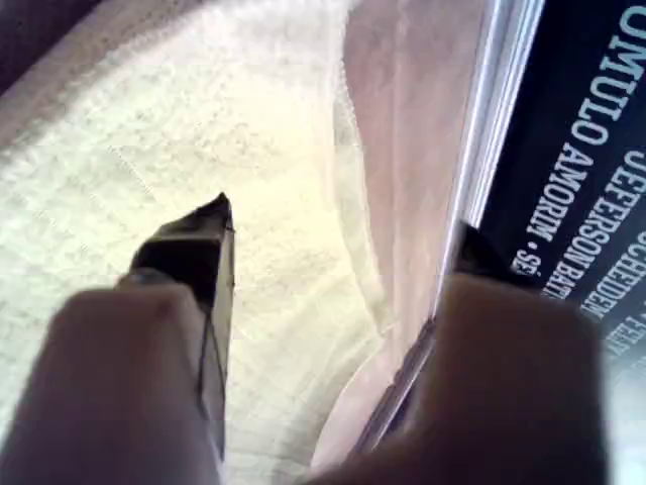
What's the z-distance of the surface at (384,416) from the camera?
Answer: Roughly 65.0 centimeters.
